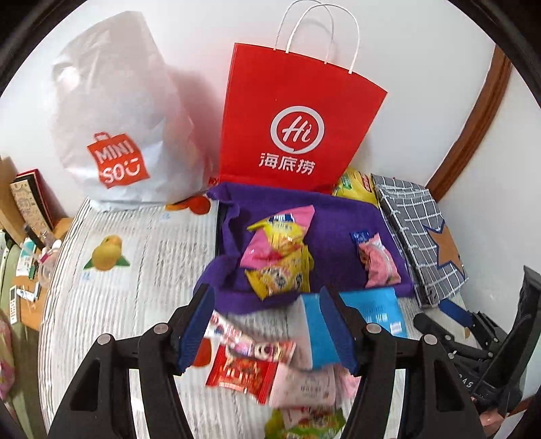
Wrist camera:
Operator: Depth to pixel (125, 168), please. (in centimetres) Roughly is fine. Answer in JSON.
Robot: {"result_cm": 24}
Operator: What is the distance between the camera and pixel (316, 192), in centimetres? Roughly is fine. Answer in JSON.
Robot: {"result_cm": 38}
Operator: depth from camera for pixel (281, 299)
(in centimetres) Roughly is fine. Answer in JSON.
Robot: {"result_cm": 24}
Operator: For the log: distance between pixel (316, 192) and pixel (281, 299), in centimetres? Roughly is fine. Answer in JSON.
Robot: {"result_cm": 23}
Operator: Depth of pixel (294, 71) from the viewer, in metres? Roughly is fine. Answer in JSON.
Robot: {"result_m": 0.21}
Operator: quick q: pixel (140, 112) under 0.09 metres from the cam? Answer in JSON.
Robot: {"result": false}
